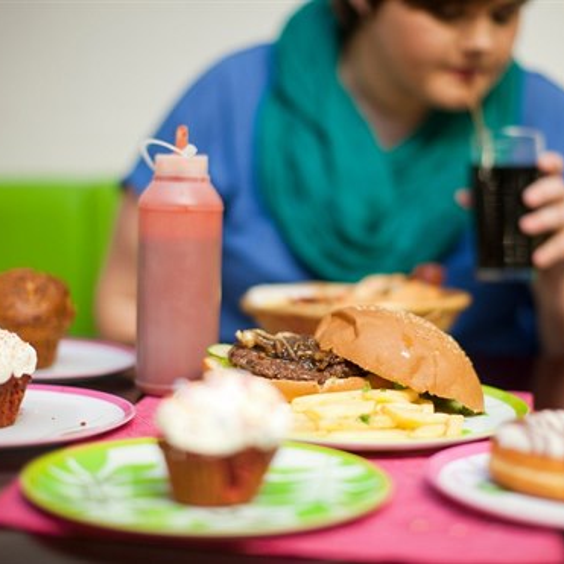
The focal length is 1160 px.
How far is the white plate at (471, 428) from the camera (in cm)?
102.9
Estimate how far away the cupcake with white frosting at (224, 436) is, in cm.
75.9
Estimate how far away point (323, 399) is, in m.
1.025
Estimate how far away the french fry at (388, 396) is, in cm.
104.3
